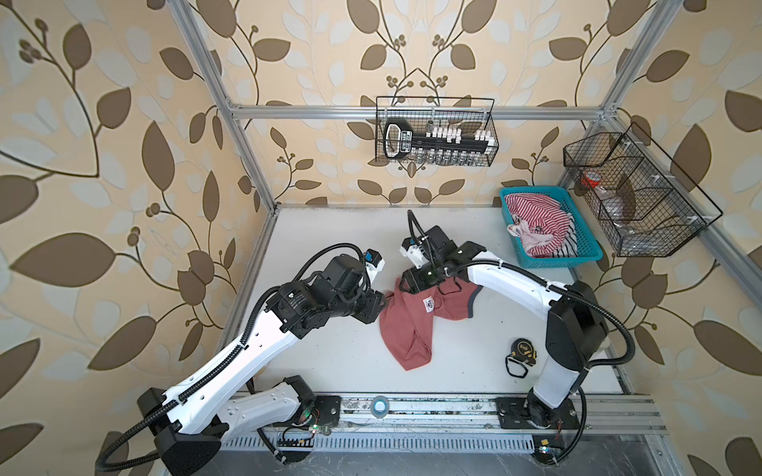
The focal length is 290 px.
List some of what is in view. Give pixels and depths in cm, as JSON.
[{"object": "red capped plastic bottle", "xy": [619, 209], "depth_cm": 80.3}, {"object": "black socket set tool", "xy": [436, 145], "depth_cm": 86.3}, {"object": "round blue button", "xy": [380, 406], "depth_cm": 76.5}, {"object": "red white striped garment", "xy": [544, 215], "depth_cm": 106.5}, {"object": "black tape measure", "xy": [514, 358], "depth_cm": 83.5}]
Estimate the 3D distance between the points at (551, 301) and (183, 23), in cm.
105.5
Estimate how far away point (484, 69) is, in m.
0.85
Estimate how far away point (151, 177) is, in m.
0.66
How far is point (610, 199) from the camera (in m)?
0.71
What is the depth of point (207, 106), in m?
0.87
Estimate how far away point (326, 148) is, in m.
1.05
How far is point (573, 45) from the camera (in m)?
0.80
